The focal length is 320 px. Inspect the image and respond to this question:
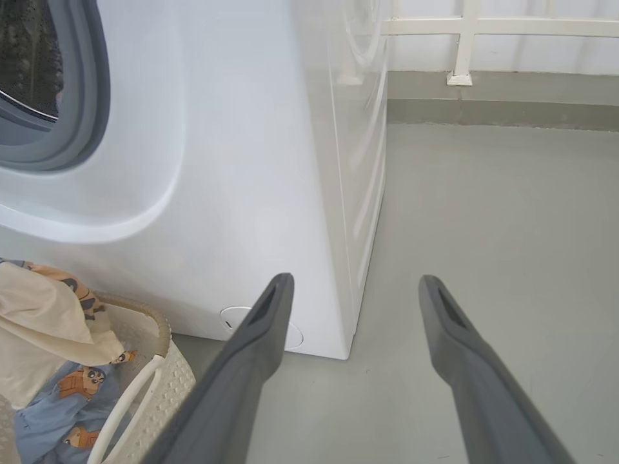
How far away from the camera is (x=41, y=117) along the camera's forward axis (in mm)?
371

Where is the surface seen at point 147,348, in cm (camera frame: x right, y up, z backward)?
(-20.4, -14.7, -42.5)

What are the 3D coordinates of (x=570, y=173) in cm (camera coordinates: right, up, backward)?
(57.5, 12.9, -63.2)

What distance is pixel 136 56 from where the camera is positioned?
8.12 inches

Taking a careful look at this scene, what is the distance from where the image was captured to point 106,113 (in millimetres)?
248

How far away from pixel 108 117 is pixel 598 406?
1.943 ft

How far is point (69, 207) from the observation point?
0.348 m

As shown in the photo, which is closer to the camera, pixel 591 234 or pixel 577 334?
pixel 577 334

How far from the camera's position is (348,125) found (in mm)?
285

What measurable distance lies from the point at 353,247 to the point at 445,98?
0.657m

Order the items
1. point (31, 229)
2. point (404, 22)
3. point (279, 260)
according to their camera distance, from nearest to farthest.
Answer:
1. point (279, 260)
2. point (31, 229)
3. point (404, 22)

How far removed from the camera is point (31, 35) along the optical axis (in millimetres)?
483

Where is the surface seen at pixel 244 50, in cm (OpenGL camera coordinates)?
(-3.5, 9.8, -17.5)

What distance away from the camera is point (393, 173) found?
0.725 m

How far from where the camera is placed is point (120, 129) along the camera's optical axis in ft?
0.836

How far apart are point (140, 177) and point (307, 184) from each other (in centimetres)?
15.1

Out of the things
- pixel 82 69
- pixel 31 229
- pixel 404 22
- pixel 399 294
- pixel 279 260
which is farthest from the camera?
pixel 404 22

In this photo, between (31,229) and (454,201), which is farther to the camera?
(454,201)

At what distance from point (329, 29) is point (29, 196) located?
0.353 meters

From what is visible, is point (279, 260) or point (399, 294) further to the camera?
point (399, 294)

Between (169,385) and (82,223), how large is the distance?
0.199m

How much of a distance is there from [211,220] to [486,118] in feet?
2.674

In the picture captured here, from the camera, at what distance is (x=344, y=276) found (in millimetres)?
343
